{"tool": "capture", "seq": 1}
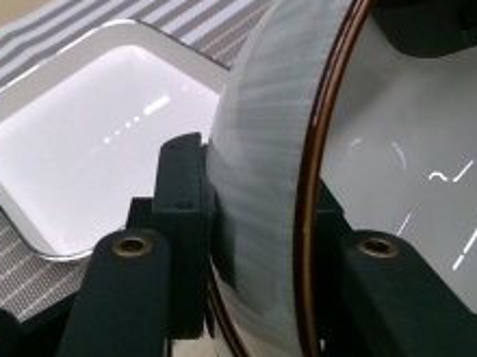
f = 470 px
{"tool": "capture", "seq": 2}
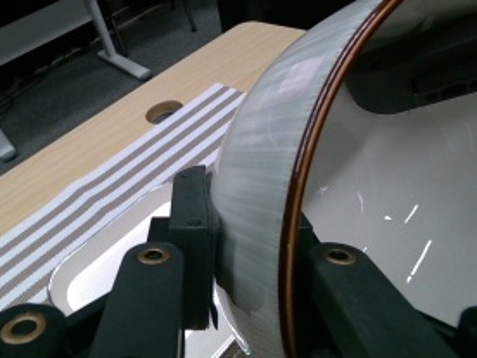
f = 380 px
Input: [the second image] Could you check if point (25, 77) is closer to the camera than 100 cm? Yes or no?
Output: No.
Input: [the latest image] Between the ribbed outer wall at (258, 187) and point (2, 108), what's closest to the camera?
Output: The ribbed outer wall at (258, 187).
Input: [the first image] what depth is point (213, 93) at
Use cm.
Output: 29.6 cm.
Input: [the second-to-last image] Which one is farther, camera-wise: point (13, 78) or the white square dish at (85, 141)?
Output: Point (13, 78).
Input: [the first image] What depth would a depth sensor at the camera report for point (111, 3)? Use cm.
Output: 37.9 cm.
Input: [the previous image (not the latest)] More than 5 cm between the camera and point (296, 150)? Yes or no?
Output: Yes.
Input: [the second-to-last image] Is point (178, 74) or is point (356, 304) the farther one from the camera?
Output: Point (178, 74).
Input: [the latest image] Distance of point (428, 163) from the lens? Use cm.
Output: 16.1 cm.
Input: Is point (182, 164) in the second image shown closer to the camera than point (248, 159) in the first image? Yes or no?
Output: No.
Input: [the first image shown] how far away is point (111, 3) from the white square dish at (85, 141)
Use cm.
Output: 15.7 cm.
